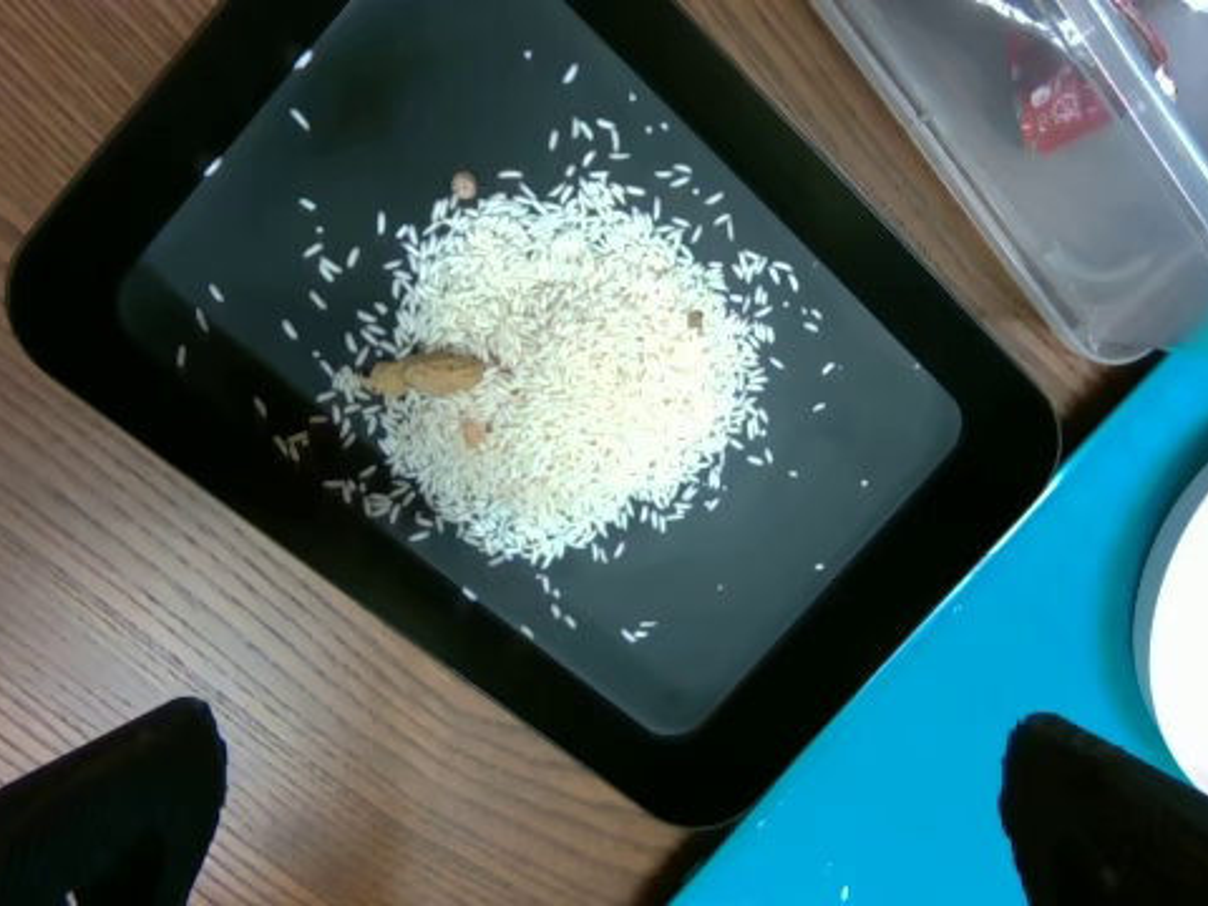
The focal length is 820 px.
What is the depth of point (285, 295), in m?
0.254
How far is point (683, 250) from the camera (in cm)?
26.8
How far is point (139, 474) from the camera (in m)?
0.261
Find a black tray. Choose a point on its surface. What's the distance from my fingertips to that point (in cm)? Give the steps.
Where the fingertips would meet: pixel (607, 744), depth ≈ 9.5 cm
Black tray: pixel (690, 708), depth ≈ 30.5 cm
Ahead = object depth - fingertip depth = 30.5 - 9.5 = 21.0 cm
Right of the fingertips ≈ 2.9 cm
Down from the fingertips ≈ 6.1 cm
Distance = sqrt(ahead^2 + right^2 + down^2) = sqrt(21.0^2 + 2.9^2 + 6.1^2) = 22.1 cm
